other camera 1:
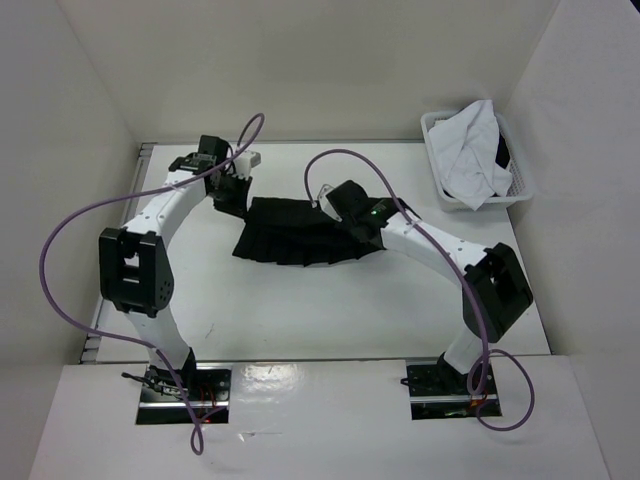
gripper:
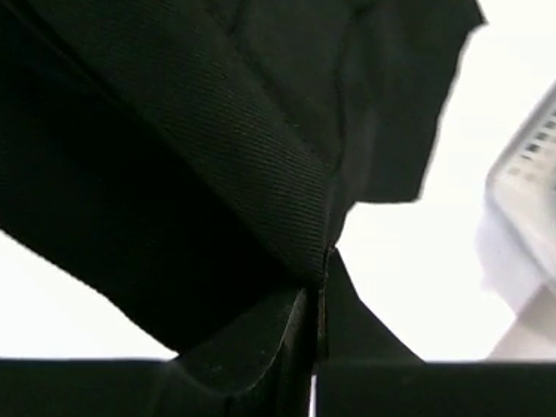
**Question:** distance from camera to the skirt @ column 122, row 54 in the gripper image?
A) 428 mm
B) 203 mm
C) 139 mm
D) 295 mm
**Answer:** C)

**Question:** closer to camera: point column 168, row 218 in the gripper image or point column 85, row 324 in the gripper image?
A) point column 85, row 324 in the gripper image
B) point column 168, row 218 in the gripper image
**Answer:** B)

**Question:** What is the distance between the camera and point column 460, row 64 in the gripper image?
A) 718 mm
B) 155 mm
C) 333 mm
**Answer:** C)

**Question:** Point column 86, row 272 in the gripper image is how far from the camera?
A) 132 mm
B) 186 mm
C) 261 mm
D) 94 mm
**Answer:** B)

